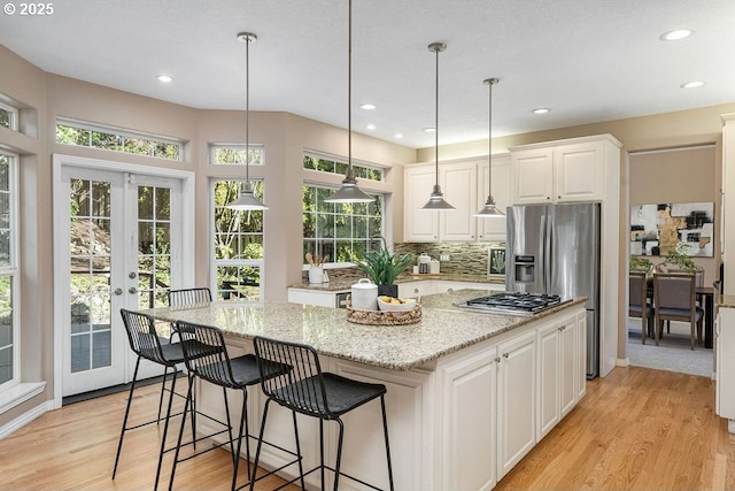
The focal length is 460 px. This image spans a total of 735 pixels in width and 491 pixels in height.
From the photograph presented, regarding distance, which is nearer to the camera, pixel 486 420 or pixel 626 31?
pixel 486 420

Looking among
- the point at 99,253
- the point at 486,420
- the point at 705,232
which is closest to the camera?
the point at 486,420

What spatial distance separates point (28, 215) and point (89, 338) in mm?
1176

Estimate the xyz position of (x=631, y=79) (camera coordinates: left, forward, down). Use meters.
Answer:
(-2.17, 3.77, -1.36)

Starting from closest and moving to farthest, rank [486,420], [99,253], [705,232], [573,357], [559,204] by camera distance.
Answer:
[486,420] < [573,357] < [99,253] < [559,204] < [705,232]

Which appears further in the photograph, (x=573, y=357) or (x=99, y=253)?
(x=99, y=253)

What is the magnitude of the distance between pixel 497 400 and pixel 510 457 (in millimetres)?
421

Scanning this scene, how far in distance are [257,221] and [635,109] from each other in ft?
13.3

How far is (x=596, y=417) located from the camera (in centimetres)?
353

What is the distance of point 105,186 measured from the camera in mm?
4113

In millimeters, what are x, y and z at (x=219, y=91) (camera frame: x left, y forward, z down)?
(1318, 4086, -1375)

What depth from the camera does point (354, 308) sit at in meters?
2.56

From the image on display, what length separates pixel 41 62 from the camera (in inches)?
135

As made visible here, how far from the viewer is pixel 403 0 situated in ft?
8.38

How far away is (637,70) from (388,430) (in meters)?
3.33

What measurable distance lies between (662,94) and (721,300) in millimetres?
1935

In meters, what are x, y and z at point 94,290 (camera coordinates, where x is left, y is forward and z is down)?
(2.43, 4.07, 0.40)

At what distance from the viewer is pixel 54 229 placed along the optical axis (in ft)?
12.2

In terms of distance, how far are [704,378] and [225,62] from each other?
17.3ft

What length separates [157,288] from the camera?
4453mm

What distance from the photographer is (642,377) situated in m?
4.61

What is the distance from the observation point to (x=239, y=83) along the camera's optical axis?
3.88 m

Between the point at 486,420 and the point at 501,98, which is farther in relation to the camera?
the point at 501,98
